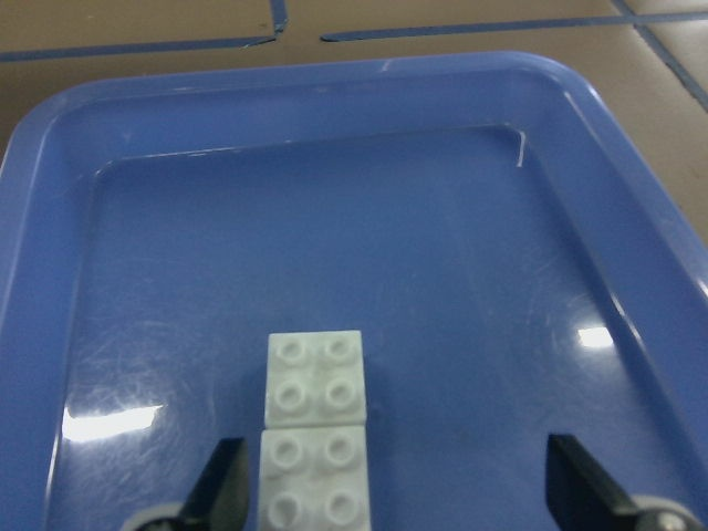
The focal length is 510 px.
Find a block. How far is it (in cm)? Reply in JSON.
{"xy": [315, 367], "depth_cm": 17.4}
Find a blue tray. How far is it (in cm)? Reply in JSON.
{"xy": [458, 207], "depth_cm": 24.2}
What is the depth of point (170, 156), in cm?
25.4
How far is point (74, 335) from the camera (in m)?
0.20
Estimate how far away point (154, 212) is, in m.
0.23
